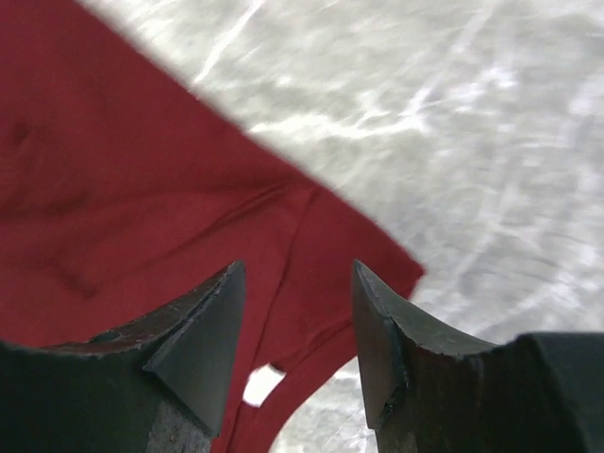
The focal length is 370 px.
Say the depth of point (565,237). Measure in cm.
Approximately 28 centimeters.
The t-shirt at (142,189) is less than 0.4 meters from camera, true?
Yes.
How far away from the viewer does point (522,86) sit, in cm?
Approximately 25 centimeters.
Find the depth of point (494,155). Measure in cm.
Approximately 26 centimeters.
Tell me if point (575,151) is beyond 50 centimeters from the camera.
No.
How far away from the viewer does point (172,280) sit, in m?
Approximately 0.25 meters.
